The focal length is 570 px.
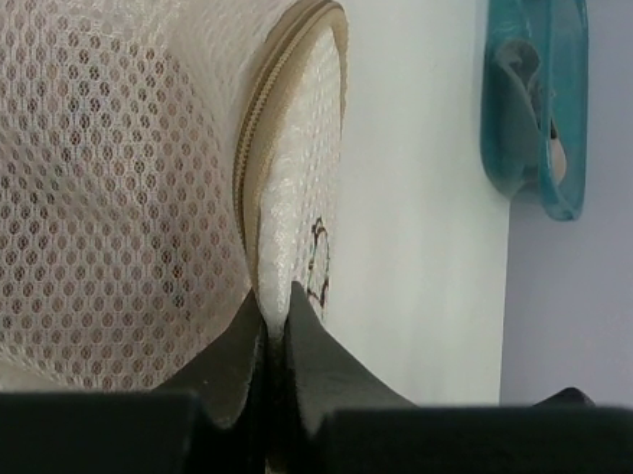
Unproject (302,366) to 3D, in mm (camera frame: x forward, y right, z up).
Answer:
(89, -2, -20)

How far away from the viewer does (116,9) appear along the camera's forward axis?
0.132m

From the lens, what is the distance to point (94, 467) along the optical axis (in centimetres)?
3.1

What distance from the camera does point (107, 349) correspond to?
13.9cm

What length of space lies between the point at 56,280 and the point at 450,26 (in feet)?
1.938

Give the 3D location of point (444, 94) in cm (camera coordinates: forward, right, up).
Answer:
(61.8, 13.8, 15.5)

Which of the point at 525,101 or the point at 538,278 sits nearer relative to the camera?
the point at 525,101

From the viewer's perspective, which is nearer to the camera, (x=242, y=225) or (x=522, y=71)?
(x=242, y=225)

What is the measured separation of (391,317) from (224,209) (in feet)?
1.316

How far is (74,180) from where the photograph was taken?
0.441 feet

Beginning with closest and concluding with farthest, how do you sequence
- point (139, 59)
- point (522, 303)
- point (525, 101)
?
point (139, 59) < point (525, 101) < point (522, 303)

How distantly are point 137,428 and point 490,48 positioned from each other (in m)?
0.776

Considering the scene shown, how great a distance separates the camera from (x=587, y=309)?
81.2 cm

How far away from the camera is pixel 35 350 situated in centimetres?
13.9

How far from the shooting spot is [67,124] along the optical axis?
0.433 ft

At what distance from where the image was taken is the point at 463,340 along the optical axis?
2.182 ft

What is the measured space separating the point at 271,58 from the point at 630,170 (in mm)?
831

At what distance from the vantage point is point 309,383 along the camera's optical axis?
0.080 metres

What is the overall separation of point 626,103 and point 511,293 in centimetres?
32.4

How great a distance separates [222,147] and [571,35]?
2.993ft

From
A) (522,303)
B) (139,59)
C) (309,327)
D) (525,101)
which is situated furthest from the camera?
(522,303)

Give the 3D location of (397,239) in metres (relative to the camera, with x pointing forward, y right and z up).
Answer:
(0.521, 0.073, -0.002)

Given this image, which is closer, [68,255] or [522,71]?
[68,255]
